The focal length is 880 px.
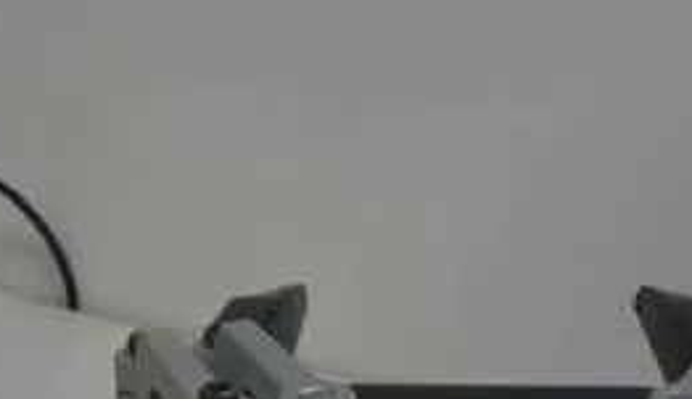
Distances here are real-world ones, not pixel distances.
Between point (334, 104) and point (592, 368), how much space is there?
23.2 cm

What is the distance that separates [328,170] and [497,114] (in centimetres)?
11.7

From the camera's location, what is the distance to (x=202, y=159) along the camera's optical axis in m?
0.601

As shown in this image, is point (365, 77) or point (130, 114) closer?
point (365, 77)

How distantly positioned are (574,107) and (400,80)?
4.34 inches

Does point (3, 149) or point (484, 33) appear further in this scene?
point (3, 149)

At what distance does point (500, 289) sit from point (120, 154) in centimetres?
27.4

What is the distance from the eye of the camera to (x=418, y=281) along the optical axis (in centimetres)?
56.9

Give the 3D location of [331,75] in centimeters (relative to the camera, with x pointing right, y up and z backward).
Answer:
(-0.9, 8.1, -56.3)

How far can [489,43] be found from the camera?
527 millimetres

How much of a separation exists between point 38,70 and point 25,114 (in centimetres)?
3.4

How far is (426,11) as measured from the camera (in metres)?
0.535

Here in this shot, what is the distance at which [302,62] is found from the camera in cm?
56.7

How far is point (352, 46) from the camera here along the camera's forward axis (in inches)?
21.83

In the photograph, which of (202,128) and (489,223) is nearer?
(489,223)

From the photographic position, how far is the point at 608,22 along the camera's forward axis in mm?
502

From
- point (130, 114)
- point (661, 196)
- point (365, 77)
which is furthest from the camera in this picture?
point (130, 114)

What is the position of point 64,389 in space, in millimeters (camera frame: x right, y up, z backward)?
(-156, -105, -524)

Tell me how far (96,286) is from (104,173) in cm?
8.0

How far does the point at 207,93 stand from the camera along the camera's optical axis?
0.592m

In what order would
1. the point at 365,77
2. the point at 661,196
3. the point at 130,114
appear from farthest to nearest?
1. the point at 130,114
2. the point at 365,77
3. the point at 661,196

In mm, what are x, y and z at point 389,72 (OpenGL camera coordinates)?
(28, 81, -550)

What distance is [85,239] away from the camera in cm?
63.9
